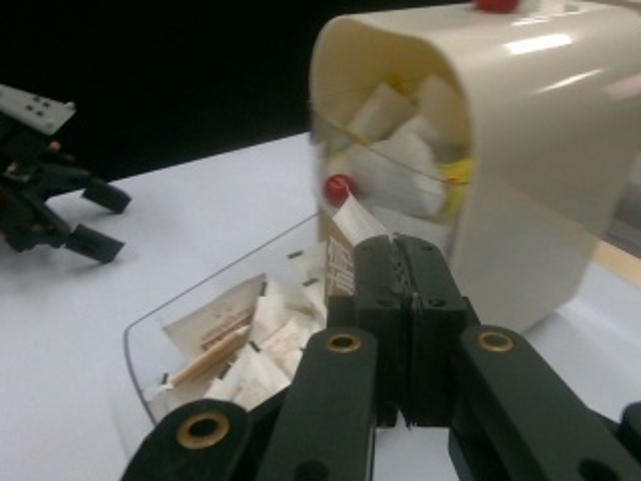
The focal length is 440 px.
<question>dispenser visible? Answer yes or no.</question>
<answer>yes</answer>
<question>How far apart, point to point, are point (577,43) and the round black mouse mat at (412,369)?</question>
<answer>There isn't a round black mouse mat in this view.</answer>
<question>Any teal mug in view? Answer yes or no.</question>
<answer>no</answer>
